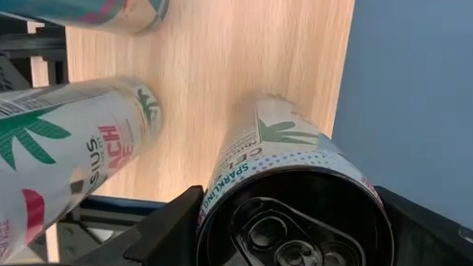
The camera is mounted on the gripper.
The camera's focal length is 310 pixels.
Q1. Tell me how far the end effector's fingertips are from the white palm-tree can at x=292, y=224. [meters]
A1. 0.026 meters.

